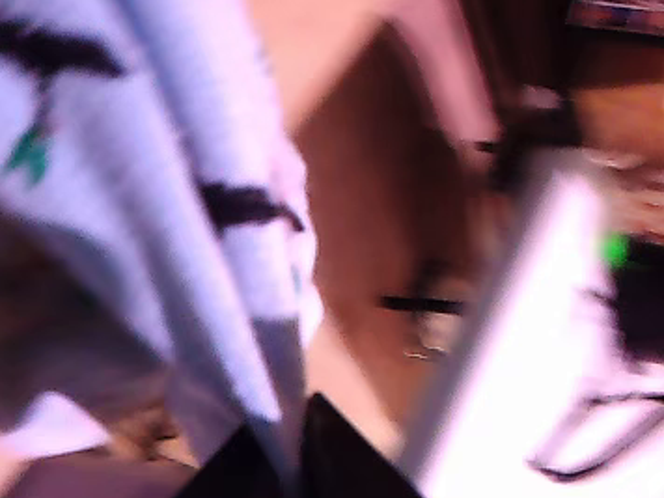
**does the point at [73, 331] sit further than 100 millimeters away from the lens
(Y/N)**
Y.

**Which is at less depth: the point at [625, 28] or the point at [334, 418]?**
The point at [334, 418].

**i need the depth for the point at [278, 465]**
About 110 millimeters.

**what is distance of the point at [187, 230] to the camera**
About 107 millimeters.

**Depth to the point at [597, 373], please.**
About 472 millimeters.

**From the camera, how far is the point at [470, 405]?**
About 353 millimeters.

**Any idea how far the point at [625, 28] is from the point at [334, 418]?**
About 1288 millimeters.

